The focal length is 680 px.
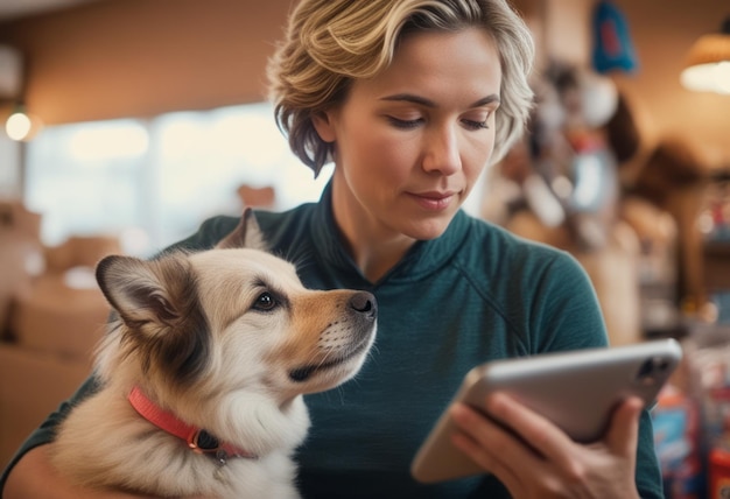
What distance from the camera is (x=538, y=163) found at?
340 cm

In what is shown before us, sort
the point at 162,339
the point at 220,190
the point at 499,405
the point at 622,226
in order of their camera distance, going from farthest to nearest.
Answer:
the point at 220,190
the point at 622,226
the point at 162,339
the point at 499,405

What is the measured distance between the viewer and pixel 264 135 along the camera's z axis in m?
5.64

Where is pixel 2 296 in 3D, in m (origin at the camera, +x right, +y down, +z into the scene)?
(-1.17, 0.15, 2.20)

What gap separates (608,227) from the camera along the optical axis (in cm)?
379

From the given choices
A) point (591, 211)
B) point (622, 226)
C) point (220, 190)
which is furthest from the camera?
point (220, 190)

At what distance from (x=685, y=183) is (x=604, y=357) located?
475 cm

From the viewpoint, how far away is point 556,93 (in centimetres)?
374

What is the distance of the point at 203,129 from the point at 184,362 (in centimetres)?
583

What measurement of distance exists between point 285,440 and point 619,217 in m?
3.96

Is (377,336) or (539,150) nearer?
(377,336)

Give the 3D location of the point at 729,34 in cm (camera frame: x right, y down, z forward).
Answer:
(167, -99, 313)

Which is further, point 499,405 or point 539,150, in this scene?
point 539,150

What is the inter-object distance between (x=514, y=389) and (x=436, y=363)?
0.34m

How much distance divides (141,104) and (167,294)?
6.27 m

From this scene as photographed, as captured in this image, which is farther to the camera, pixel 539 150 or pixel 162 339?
pixel 539 150

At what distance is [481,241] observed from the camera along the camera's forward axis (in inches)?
42.9

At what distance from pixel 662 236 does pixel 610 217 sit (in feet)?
1.95

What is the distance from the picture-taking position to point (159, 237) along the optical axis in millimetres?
6641

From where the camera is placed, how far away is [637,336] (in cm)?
375

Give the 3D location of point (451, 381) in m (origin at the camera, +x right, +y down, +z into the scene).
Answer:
(0.12, 0.19, 0.98)

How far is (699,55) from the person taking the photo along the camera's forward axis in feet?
11.5

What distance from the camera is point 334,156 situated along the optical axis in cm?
109
